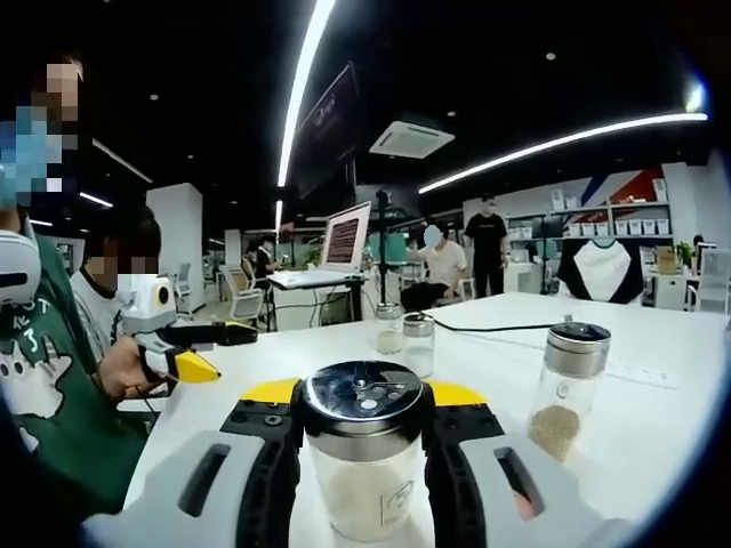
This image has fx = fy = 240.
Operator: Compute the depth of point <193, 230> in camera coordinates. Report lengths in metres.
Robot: About 3.63 m.
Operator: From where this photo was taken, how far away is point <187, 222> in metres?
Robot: About 3.40 m.
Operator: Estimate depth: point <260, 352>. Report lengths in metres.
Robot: About 0.43 m.
